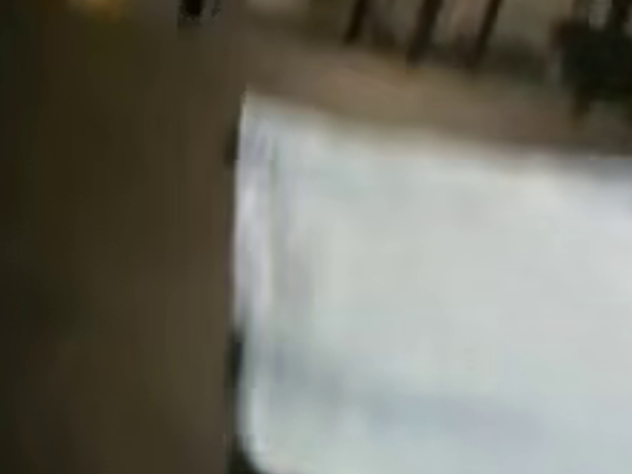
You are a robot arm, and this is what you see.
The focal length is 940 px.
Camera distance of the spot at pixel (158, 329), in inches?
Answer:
That's 16.3 inches.
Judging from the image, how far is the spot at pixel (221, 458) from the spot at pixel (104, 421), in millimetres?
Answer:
Around 47 millimetres, point to point.
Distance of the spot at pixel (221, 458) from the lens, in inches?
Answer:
13.6 inches from the camera.
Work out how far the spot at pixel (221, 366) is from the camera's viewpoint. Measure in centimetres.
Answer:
Around 40.0 centimetres.
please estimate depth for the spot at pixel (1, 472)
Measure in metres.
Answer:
Roughly 0.317 metres.
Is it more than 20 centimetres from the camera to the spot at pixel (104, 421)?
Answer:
Yep.
